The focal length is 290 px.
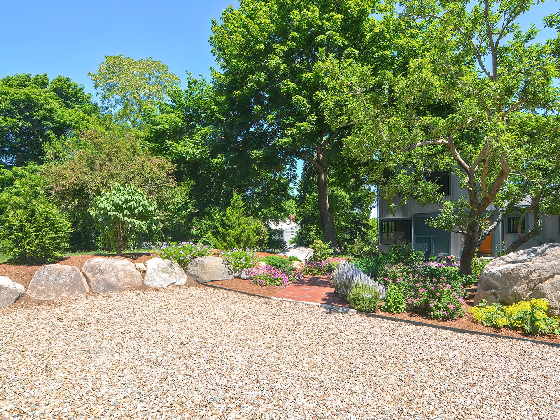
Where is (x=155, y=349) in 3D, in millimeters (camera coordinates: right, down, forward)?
(-1751, 1954, 4117)

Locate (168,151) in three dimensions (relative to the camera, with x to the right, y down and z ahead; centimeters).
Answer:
(-630, -329, 1658)

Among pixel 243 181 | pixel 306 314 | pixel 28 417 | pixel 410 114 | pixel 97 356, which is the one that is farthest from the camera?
pixel 243 181

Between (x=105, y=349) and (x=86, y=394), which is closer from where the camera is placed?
(x=86, y=394)

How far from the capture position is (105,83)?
2520 centimetres

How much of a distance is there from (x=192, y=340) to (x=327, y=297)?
3.71 m

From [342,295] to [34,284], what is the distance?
23.0 feet

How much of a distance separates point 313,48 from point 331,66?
25.7 ft

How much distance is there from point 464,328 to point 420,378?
2.42 metres

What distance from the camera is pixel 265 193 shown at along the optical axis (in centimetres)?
2179

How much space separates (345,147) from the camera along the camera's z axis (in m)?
8.93

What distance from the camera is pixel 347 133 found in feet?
45.5

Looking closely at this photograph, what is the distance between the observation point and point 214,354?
4.02 meters

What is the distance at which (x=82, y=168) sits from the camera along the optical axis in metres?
11.3

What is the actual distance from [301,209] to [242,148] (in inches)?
346

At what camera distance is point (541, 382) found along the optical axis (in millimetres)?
3494

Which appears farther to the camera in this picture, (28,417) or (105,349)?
(105,349)

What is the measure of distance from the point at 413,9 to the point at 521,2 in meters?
2.28

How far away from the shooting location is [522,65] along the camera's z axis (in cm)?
633

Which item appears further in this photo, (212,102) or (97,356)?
(212,102)

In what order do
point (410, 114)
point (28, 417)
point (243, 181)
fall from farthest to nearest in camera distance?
point (243, 181)
point (410, 114)
point (28, 417)

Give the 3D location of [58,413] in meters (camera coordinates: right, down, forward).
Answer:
(-2.06, 1.89, 2.72)

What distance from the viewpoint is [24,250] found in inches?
285
